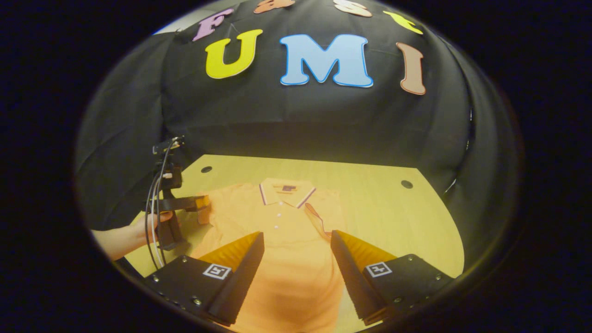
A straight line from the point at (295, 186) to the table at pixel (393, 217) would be 322 millimetres long.
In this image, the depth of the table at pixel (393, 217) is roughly 337 millimetres.
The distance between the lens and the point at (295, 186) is 465 millimetres.
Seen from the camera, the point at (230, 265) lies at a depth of 77 millimetres.
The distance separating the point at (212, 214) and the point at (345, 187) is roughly 424 millimetres.
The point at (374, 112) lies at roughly 477 millimetres from the camera.
